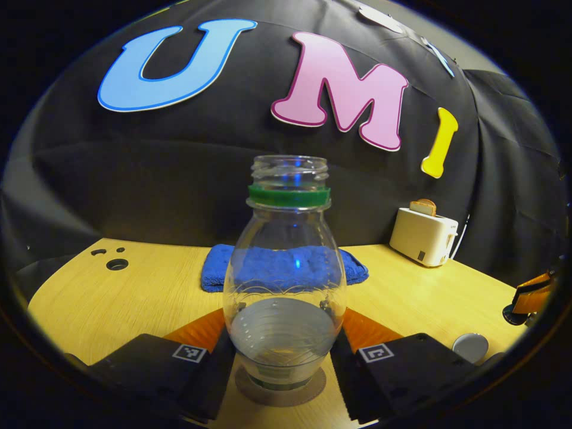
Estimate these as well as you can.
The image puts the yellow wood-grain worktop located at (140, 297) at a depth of 0.20 m.
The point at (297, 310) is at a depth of 0.08 m.
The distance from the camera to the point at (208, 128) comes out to 0.29 m.
